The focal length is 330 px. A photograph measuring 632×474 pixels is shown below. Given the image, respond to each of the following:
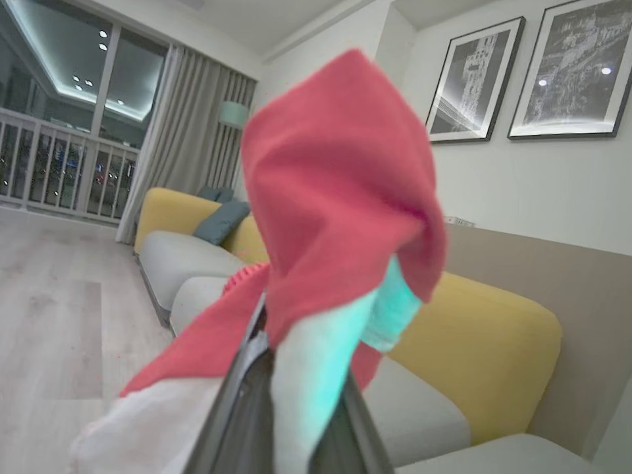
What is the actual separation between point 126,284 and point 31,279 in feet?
1.675

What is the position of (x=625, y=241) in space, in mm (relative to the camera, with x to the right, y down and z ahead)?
(1137, 15, 1272)

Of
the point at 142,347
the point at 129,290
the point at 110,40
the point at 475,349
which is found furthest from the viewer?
the point at 110,40

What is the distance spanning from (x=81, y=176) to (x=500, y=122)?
3767mm

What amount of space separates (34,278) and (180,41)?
2.746 metres

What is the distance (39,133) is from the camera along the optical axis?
3027mm

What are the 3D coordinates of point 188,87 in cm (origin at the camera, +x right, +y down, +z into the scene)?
(-138.2, -162.2, 346.3)

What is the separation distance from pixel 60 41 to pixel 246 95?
1.946m

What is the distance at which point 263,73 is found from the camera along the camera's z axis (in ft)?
12.175

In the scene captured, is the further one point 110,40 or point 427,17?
point 110,40

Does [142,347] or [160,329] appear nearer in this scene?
[142,347]

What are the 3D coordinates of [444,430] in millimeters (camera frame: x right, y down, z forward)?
(275, 418, 728)

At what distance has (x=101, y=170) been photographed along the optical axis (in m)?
3.369

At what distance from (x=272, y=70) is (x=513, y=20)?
239.3cm

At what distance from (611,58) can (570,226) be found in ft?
2.418

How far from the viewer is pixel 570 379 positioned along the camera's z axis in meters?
0.961

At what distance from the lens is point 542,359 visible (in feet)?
3.029

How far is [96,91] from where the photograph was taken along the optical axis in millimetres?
3209

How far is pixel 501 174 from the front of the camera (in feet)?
5.609

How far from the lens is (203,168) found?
3702 mm

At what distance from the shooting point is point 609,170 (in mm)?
1372

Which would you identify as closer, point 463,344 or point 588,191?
point 463,344

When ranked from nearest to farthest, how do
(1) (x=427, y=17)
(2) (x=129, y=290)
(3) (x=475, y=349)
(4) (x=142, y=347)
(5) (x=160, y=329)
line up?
(3) (x=475, y=349) → (4) (x=142, y=347) → (5) (x=160, y=329) → (2) (x=129, y=290) → (1) (x=427, y=17)
